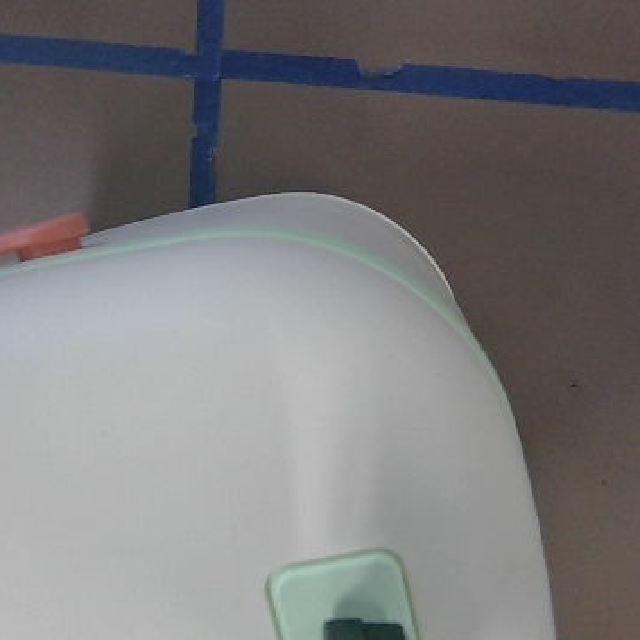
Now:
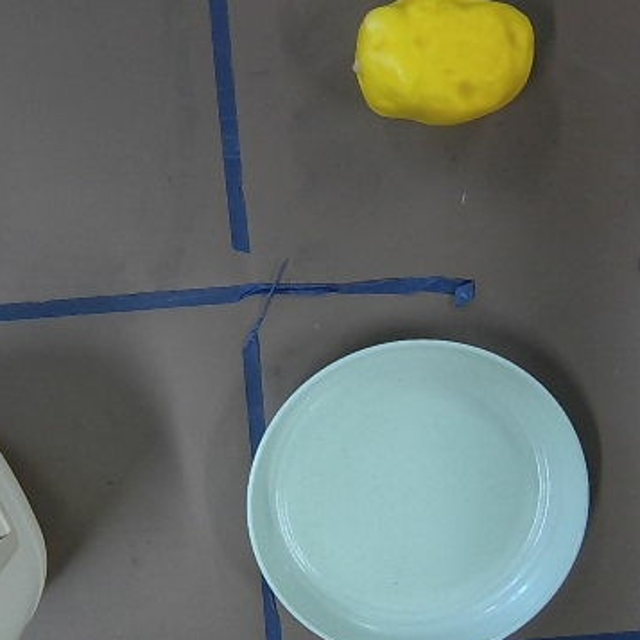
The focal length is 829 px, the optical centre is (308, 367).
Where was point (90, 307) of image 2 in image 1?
[635, 99]
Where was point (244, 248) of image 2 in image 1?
out of view
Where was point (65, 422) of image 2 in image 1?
[536, 278]
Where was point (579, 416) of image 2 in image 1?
out of view
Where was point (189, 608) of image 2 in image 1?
[633, 588]
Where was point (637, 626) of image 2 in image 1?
out of view
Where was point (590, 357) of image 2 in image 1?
out of view
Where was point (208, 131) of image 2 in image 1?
out of view
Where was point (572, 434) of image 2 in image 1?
out of view
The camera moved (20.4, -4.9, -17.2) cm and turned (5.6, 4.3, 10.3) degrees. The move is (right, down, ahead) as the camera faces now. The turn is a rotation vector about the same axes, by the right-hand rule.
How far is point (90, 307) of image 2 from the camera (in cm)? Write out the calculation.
Same point in image 1: (635, 99)
Lens distortion: small
With the camera's turn undone = (635, 99) rotated by (-5.6, -4.3, -10.3) degrees = (514, 145)
Disparity in x = 514 - 90 = 424 px
Pixels from centre = 514 - 308 = 206 px
Depth = (focal length * move right - pixels from centre * move ahead) / disparity = (829 * 20.4 - 206 * (-17.2)) / 424 = (16911.6 - (-3543.2)) / 424 = 20454.8 / 424 = 48.2 cm
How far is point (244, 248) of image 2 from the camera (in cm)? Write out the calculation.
Same point in image 1: out of view, so can't triangulate
Depth: about 47.7 cm
